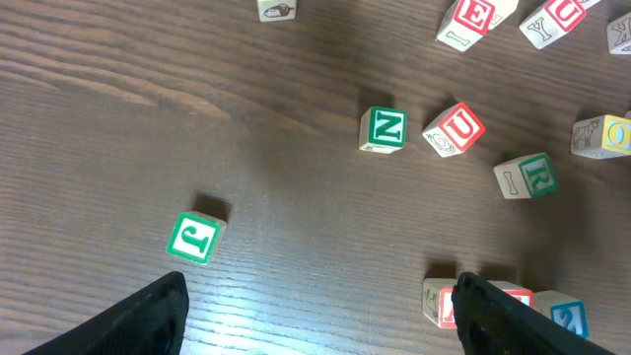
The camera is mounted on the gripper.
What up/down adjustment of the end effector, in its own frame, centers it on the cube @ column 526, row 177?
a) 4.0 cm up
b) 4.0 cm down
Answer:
b) 4.0 cm down
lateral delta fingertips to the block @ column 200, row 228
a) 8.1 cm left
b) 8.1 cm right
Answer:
a) 8.1 cm left
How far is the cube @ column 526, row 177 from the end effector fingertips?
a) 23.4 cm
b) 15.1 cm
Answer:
a) 23.4 cm
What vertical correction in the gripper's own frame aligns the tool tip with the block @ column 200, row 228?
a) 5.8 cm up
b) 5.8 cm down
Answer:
b) 5.8 cm down
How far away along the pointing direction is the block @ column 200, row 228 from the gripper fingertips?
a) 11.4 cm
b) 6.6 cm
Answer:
a) 11.4 cm
